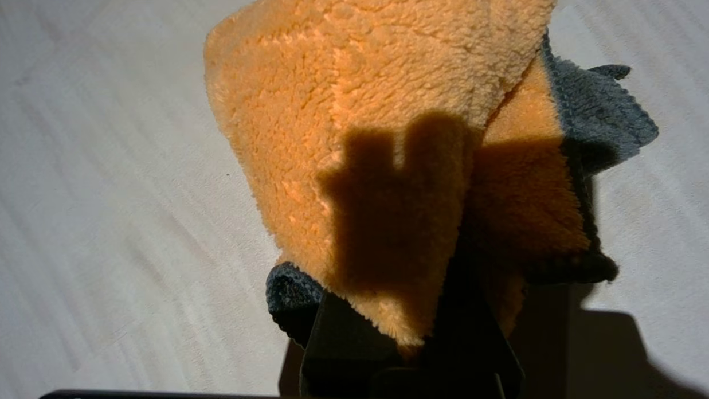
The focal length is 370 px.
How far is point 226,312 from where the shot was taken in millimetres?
145

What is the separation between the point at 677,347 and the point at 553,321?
0.119 ft

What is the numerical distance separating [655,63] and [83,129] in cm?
21.9

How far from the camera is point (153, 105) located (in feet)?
0.511

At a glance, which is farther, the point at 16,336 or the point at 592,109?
the point at 16,336

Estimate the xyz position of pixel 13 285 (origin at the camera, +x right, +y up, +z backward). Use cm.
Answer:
(-15.4, -3.9, -16.8)

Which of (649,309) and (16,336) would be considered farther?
(16,336)

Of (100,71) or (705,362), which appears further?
(100,71)

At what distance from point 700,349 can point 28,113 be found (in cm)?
27.5

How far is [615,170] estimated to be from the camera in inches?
4.68

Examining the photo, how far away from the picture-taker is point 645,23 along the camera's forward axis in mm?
119

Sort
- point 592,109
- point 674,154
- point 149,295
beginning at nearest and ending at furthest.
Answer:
point 592,109
point 674,154
point 149,295

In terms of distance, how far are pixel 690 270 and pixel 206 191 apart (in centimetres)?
16.9

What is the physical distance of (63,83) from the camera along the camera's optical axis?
6.55 inches

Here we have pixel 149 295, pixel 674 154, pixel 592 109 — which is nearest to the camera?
pixel 592 109

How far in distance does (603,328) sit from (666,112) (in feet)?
0.235

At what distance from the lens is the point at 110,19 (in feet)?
0.532

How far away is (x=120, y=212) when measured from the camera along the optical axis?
15.7cm

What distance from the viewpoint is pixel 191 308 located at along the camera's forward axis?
149 millimetres

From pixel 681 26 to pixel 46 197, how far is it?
0.250 meters

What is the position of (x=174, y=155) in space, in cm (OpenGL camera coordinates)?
(-7.3, 1.8, -15.3)

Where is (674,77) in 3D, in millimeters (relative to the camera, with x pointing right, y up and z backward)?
(101, 38, -116)

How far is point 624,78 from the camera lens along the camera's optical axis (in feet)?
0.394
